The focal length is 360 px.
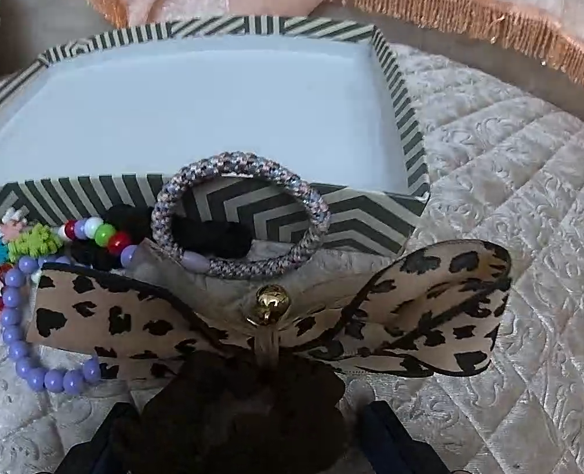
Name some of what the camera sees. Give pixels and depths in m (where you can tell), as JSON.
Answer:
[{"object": "dark brown scrunchie", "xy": [231, 456], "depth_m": 0.076}, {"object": "leopard-print bow", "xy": [416, 311]}, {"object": "grey braided hair tie", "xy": [242, 218]}]

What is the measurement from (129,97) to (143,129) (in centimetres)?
5.9

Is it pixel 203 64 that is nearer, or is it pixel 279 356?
pixel 279 356

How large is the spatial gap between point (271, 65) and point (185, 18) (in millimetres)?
173

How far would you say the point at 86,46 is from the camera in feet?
0.946

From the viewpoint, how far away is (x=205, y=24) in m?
0.282

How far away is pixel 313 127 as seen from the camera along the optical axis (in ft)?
0.699

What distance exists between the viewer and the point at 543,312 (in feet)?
0.457

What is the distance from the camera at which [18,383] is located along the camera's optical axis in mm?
105

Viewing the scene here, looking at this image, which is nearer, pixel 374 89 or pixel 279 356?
pixel 279 356

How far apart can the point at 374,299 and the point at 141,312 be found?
6.6 cm

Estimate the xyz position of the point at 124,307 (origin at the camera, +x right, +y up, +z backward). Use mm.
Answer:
(-47, -19, -91)

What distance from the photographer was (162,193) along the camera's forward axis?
12.0 centimetres

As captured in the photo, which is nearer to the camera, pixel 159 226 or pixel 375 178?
pixel 159 226

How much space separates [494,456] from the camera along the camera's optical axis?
0.098 meters

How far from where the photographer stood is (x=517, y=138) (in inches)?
9.32

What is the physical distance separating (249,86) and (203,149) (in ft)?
0.275

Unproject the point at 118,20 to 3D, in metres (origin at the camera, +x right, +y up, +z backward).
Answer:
(-0.207, 0.302, -0.371)
